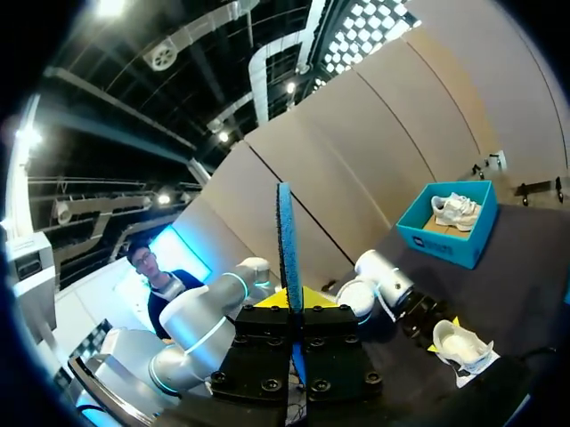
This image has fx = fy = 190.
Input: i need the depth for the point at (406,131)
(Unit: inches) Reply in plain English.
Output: The distance between the lens and the point at (406,131) is 64 in.
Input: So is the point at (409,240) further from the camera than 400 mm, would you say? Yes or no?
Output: Yes
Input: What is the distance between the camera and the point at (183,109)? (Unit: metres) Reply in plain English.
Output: The distance between the lens and the point at (183,109) is 3.85 m.
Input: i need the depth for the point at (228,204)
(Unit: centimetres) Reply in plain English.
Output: The point at (228,204) is at a depth of 179 cm.
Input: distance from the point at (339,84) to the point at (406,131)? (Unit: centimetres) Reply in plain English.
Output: The Euclidean distance from the point at (339,84) to the point at (406,131) measures 87 cm.
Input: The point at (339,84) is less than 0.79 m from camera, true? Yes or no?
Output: No
